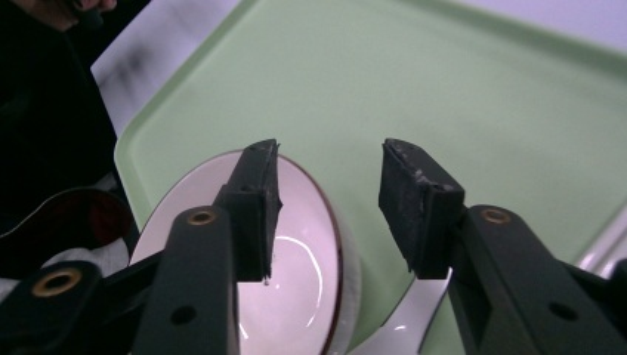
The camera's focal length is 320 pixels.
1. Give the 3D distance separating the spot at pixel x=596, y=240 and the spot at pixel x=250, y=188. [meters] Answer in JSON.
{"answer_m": 0.140}
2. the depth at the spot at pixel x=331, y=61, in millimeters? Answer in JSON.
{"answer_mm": 240}
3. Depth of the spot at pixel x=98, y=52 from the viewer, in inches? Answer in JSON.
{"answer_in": 18.6}
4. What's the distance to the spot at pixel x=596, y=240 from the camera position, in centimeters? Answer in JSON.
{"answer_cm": 12.8}
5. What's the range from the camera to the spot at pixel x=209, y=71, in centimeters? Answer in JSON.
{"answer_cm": 31.5}
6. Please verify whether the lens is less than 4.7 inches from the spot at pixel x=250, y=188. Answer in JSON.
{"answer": true}
